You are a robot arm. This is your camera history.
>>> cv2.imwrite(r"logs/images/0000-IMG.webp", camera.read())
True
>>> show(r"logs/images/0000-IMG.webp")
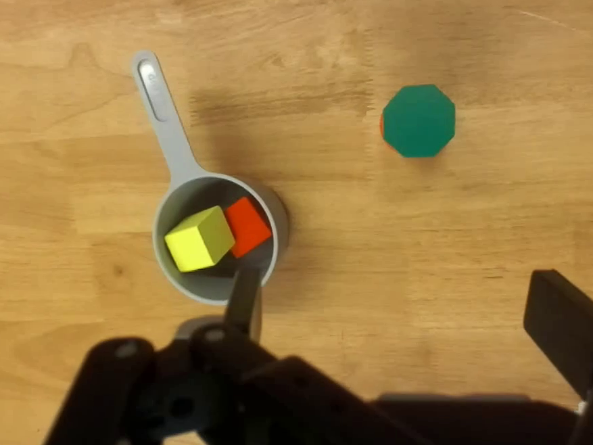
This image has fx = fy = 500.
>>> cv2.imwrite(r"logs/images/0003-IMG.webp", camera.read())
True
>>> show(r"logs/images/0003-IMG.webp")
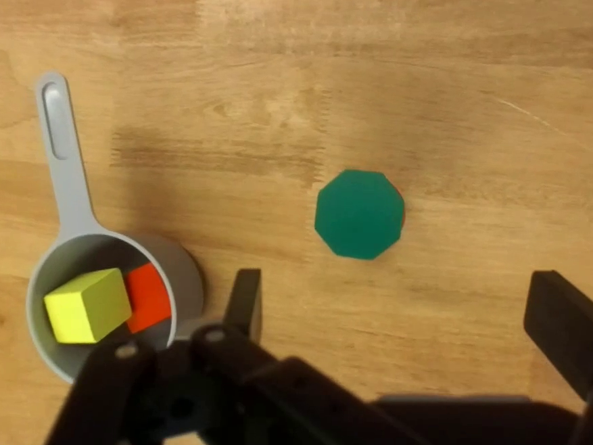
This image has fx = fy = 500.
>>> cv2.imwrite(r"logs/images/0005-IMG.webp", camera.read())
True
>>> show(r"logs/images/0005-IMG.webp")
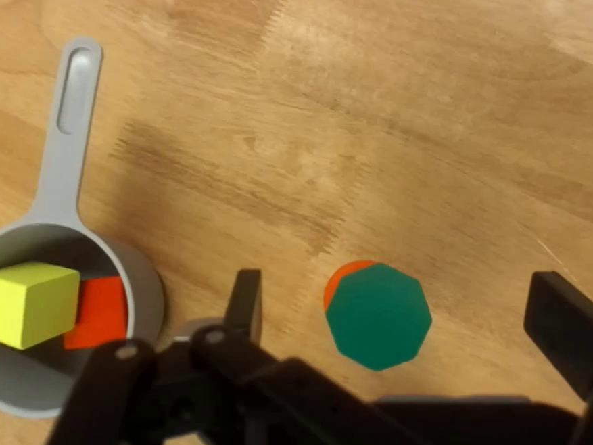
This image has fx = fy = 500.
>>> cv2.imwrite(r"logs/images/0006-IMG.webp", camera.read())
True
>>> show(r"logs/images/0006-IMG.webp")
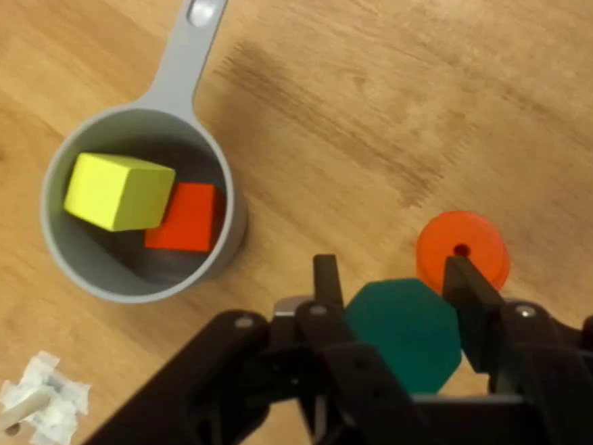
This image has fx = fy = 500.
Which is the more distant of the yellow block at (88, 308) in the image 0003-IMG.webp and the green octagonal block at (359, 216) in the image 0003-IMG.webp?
The yellow block is more distant.
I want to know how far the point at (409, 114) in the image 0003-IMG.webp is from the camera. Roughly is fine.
I'd say 28cm.
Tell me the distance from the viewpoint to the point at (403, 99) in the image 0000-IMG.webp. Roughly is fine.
I'd say 26cm.
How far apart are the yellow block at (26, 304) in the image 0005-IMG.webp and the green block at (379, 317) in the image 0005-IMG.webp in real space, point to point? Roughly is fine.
Estimated: 15cm.
